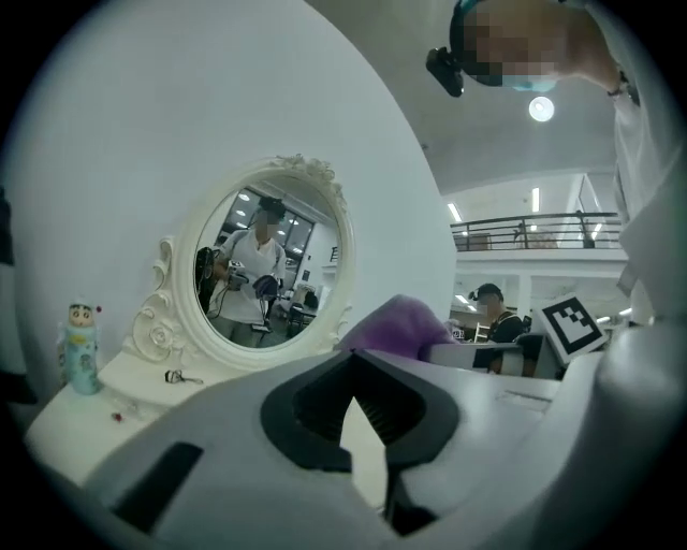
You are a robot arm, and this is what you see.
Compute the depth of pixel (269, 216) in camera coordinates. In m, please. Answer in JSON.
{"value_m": 0.473}
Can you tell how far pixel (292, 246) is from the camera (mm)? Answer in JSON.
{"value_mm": 527}
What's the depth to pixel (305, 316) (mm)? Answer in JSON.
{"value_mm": 560}
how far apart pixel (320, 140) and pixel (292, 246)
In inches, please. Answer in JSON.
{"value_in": 16.7}
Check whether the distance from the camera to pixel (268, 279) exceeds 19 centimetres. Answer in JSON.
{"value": true}
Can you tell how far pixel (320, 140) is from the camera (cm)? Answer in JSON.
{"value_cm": 51.4}
